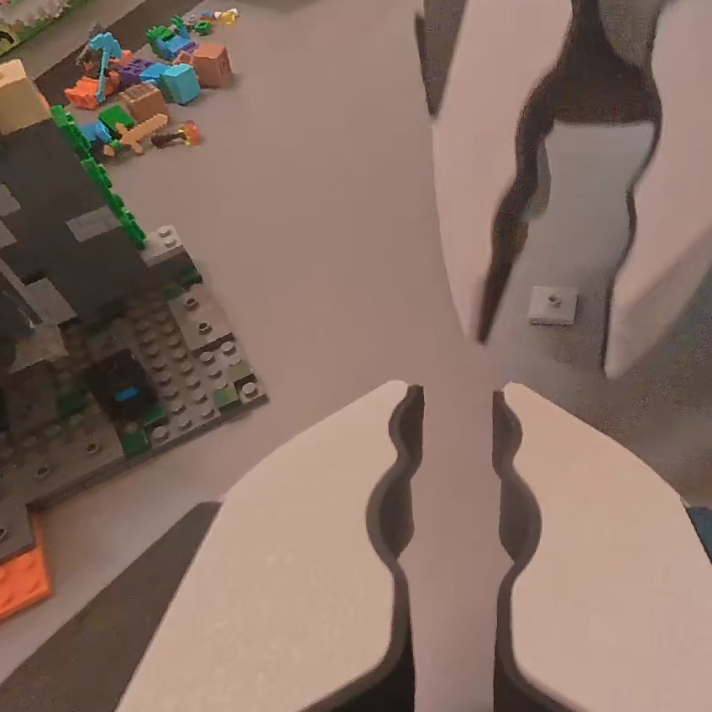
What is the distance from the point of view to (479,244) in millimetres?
170

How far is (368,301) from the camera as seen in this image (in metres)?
0.265

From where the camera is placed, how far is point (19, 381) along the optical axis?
269 millimetres

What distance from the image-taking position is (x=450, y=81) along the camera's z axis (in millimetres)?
173

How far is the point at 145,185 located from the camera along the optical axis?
360 mm

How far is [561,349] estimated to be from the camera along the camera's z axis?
8.84 inches

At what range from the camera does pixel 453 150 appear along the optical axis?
0.173m

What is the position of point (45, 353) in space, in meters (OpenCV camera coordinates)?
(-0.111, 0.002, 0.277)

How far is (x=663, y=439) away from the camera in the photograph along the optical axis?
190 millimetres

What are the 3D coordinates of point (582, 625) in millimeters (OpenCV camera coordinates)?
(26, 30, 70)

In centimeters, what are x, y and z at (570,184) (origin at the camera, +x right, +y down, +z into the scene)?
(9.3, -7.1, 28.5)

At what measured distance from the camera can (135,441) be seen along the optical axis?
0.768 ft
